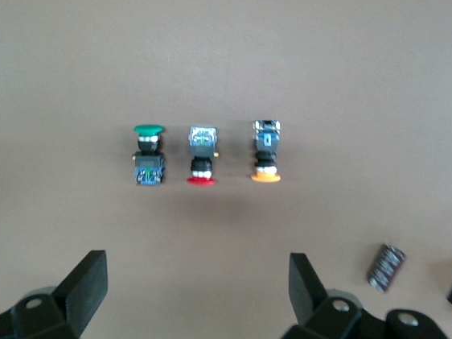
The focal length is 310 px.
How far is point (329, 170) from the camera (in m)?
0.44
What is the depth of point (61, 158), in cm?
43.6
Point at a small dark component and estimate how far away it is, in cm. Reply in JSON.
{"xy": [386, 267], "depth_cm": 43.8}
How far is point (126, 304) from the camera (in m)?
0.47
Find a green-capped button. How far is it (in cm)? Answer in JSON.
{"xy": [149, 156], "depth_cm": 40.7}
